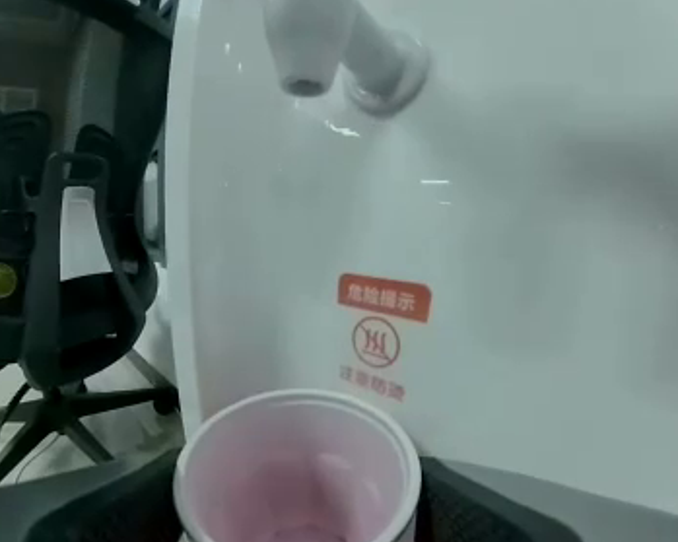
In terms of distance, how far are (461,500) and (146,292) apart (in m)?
0.67

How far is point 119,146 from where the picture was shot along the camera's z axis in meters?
0.48

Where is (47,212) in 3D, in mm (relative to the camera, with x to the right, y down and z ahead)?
(-434, -110, 325)

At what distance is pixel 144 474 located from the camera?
0.05 m

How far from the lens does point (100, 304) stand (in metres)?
0.41

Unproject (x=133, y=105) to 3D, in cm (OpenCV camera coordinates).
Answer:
(-38.9, -34.5, 47.4)

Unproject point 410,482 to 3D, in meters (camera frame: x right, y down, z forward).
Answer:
(0.022, 0.057, 0.068)

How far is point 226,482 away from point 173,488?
0.02 metres

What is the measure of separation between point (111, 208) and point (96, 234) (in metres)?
0.12

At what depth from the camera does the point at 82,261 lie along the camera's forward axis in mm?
375

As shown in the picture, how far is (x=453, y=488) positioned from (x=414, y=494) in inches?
0.43

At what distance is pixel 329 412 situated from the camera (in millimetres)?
89

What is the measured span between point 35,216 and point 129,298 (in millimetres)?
214

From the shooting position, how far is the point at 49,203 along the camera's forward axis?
0.33 metres

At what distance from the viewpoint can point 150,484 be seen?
0.169 ft

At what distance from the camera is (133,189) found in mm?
532

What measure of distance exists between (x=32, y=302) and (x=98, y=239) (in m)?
0.15

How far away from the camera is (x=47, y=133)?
33.6 centimetres
